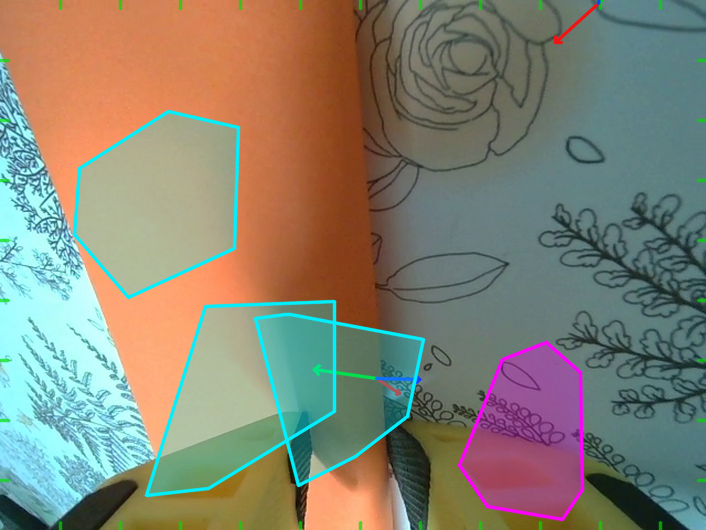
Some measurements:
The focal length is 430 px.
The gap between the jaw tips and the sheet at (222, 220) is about 53 millimeters.
